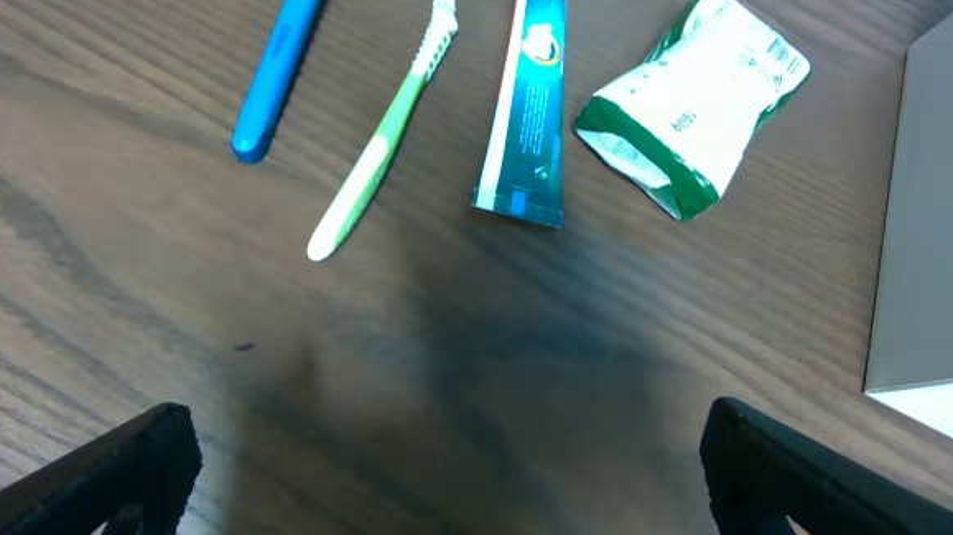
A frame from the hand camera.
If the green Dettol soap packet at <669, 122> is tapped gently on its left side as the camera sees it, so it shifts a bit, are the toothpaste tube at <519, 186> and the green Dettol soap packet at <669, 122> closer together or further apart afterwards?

further apart

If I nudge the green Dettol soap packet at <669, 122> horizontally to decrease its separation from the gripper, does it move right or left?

left

